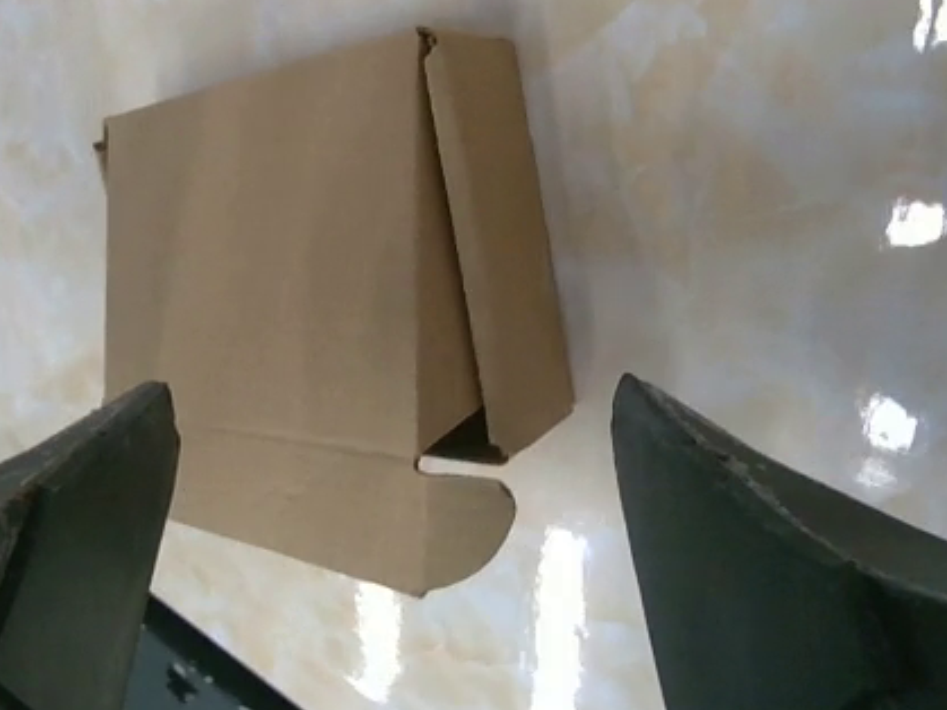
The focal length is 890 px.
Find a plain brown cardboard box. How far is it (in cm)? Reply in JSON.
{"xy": [331, 272], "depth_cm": 18.5}
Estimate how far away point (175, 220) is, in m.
0.224
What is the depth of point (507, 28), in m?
0.184
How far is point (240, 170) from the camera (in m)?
0.206
